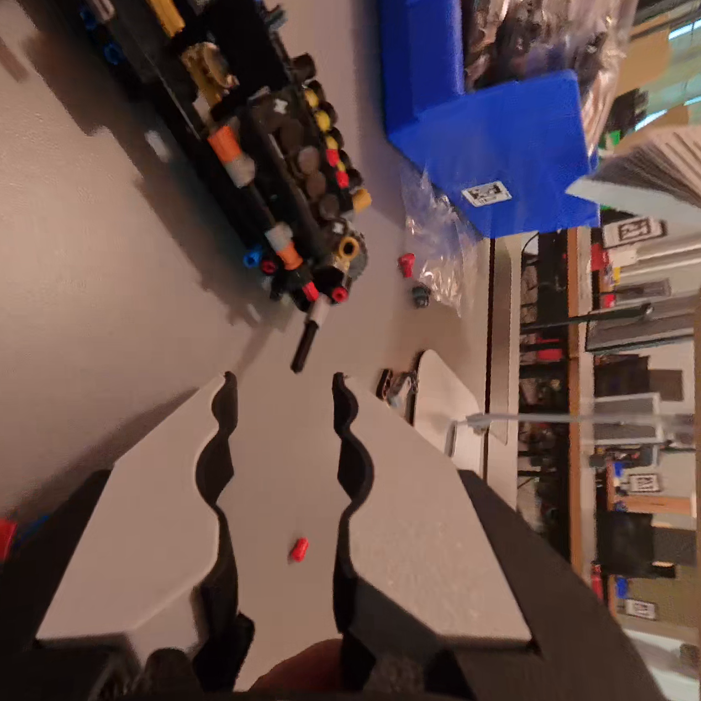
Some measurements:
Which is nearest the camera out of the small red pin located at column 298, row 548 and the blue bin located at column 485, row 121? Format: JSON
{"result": "small red pin"}
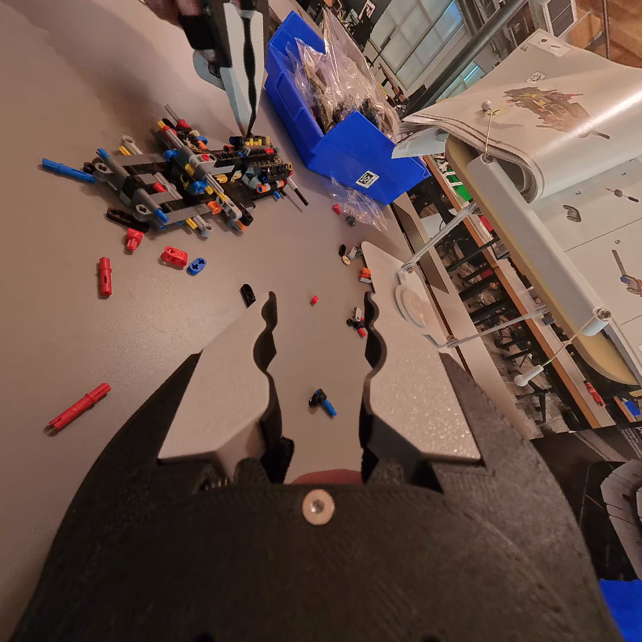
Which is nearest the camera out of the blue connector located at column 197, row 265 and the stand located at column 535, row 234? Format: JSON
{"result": "blue connector"}
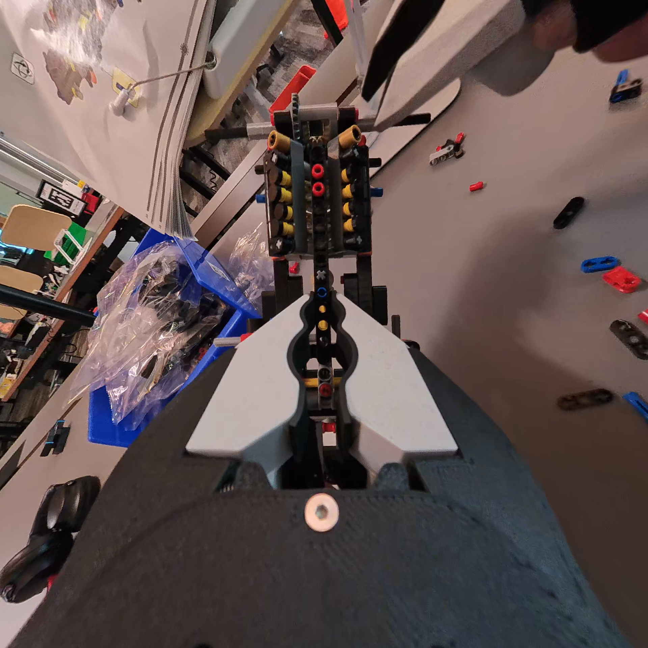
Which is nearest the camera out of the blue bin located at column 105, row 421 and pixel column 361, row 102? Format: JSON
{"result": "blue bin located at column 105, row 421"}
